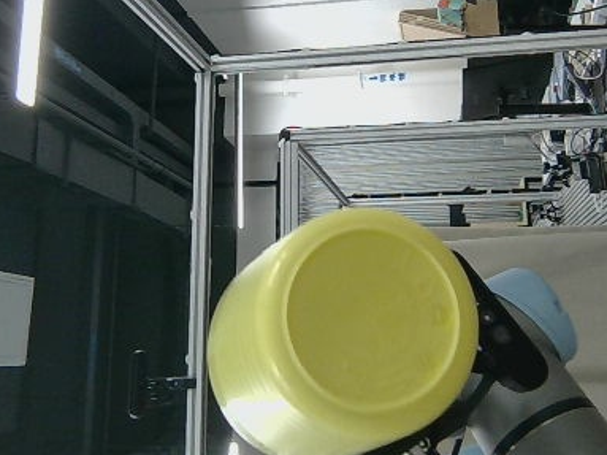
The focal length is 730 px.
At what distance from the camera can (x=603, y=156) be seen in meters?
2.084

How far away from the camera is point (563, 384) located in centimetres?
47.0

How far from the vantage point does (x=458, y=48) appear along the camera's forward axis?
141.3 centimetres

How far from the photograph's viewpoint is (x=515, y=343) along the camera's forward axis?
43.6cm

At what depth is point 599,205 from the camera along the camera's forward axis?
2209mm

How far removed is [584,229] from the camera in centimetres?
188.2

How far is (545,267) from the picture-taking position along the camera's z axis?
1873 mm

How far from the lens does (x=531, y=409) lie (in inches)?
17.97

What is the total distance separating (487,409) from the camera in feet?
1.540
